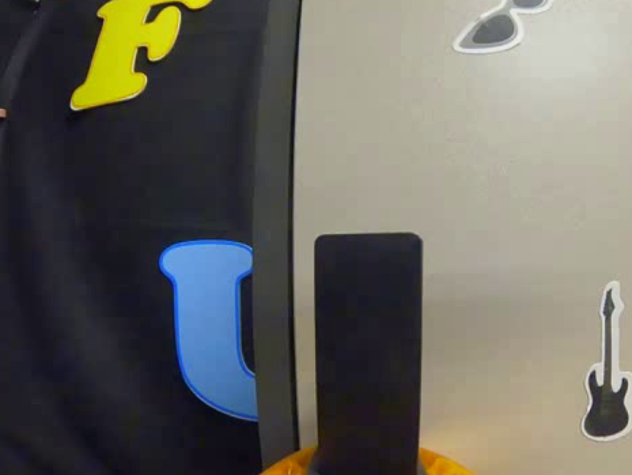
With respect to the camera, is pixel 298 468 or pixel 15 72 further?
pixel 15 72

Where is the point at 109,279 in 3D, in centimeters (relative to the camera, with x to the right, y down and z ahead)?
(-33.8, 7.4, 65.4)

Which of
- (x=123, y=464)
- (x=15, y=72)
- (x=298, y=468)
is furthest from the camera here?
(x=15, y=72)

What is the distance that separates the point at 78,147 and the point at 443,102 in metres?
0.754

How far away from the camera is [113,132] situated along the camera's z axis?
0.698 metres

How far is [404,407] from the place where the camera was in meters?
0.108

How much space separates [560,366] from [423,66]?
0.142 m

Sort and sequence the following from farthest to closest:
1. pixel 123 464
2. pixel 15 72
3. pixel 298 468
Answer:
pixel 15 72 > pixel 123 464 > pixel 298 468

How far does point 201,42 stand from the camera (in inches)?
27.20

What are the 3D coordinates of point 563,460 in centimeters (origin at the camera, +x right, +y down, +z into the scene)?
(9.3, 9.8, 12.9)

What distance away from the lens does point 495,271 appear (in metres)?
0.145

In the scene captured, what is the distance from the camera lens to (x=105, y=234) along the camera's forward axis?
66.9cm

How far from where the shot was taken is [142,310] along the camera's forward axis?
63.4 cm

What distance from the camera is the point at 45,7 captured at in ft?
2.710

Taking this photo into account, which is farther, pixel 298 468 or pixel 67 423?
pixel 67 423

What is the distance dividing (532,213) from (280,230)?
0.307 feet

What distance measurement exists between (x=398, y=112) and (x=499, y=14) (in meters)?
0.071

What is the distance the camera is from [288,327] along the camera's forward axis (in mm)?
155

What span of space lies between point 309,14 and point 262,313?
0.149 meters

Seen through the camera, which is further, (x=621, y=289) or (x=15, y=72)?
(x=15, y=72)

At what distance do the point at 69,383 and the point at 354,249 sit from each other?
0.754 m

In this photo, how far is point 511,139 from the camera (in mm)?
149

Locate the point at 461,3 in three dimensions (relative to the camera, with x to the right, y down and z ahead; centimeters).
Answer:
(6.0, -11.7, 15.9)
